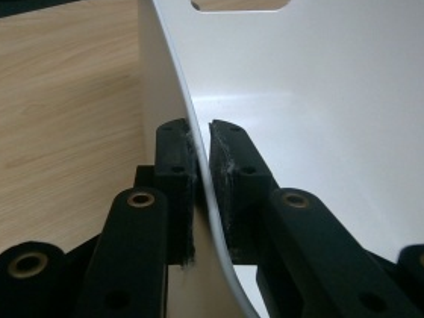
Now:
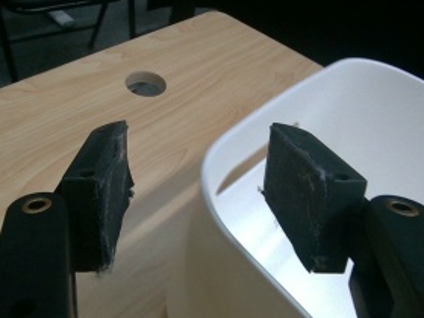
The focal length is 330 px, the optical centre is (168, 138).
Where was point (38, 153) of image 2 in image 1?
[83, 41]
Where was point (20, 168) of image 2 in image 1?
[68, 48]
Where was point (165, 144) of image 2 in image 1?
hidden
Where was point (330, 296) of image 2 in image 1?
[295, 146]
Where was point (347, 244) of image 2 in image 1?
on the gripper
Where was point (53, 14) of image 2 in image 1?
out of view
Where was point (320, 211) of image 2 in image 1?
on the gripper
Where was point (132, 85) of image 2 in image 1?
hidden
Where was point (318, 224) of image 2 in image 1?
on the gripper
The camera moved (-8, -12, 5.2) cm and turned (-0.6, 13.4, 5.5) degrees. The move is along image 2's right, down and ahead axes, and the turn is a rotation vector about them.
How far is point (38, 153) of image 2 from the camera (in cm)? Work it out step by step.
Match in image 1: (83, 41)
Lens distortion: small
Without the rotation = (83, 41) rotated by (0.6, -13.4, -5.5) degrees = (-17, 41)
Disparity in y = 41 - 153 = -112 px
Pixels from centre = 41 - 138 = -97 px
Depth = (focal length × move down - pixels from centre × move ahead) / disparity = (330 × (-12) - (-97) × 5.2) / (-112) = (-3960 - (-504.4)) / (-112) = -3455.6 / (-112) = 30.9 cm
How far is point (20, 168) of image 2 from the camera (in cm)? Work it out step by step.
Match in image 1: (68, 48)
Lens distortion: small
Without the rotation = (68, 48) rotated by (0.6, -13.4, -5.5) degrees = (-35, 49)
Disparity in y = 49 - 168 = -119 px
Pixels from centre = 49 - 138 = -89 px
Depth = (focal length × move down - pixels from centre × move ahead) / disparity = (330 × (-12) - (-89) × 5.2) / (-119) = (-3960 - (-462.8)) / (-119) = -3497.2 / (-119) = 29.4 cm
